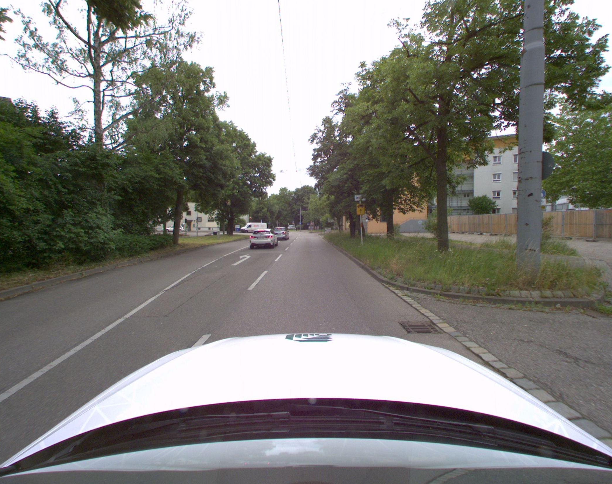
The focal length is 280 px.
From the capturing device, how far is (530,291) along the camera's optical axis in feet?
18.0

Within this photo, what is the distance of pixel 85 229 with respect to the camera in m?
10.4

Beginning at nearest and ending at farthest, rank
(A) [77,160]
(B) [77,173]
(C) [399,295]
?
(C) [399,295], (A) [77,160], (B) [77,173]

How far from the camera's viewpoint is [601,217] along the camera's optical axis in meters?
19.2

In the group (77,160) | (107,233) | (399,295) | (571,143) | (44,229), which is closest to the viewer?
(399,295)

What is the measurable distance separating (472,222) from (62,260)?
36.3 meters

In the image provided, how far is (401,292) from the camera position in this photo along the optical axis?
658 cm

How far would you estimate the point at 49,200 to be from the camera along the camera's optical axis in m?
8.94

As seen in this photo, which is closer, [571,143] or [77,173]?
[77,173]

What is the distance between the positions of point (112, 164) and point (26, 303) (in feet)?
21.4

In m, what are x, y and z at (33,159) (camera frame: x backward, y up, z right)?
(-8.30, 2.45, -8.18)

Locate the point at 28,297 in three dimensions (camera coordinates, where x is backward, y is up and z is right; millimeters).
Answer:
(-6740, -1287, -6558)

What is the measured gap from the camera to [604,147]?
1007 inches

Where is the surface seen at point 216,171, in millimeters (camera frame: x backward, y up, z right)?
(-19406, 4889, -6238)

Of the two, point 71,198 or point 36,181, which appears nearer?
point 36,181

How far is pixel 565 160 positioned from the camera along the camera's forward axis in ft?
91.2

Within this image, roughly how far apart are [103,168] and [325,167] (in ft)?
56.6

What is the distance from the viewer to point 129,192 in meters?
14.2

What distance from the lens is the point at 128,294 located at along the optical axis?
702 centimetres

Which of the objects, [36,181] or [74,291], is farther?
[36,181]

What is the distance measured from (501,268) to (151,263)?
43.4 feet

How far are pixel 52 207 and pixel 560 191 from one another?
3800 centimetres

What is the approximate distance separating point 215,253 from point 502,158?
46.6 meters
